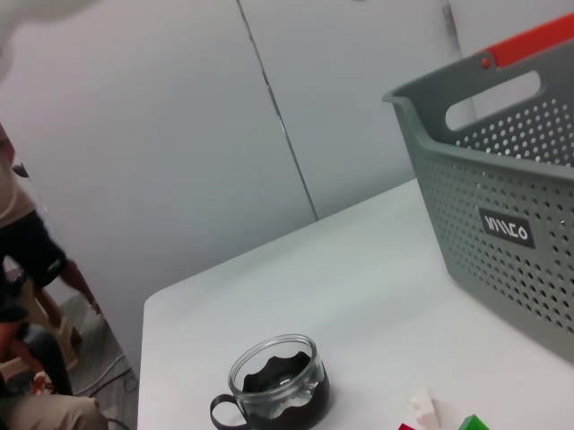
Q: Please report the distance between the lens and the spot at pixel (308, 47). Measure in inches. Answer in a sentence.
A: The spot at pixel (308, 47) has a depth from the camera of 34.9in.
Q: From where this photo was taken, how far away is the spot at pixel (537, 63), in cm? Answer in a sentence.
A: The spot at pixel (537, 63) is at a depth of 55.7cm.
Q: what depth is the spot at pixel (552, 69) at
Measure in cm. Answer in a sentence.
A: The spot at pixel (552, 69) lies at roughly 56.0cm from the camera.
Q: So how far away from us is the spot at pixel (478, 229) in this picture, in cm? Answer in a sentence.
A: Relative to the camera, the spot at pixel (478, 229) sits at a depth of 42.5cm.
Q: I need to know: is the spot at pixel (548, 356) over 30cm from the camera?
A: yes
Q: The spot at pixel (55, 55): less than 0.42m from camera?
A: no
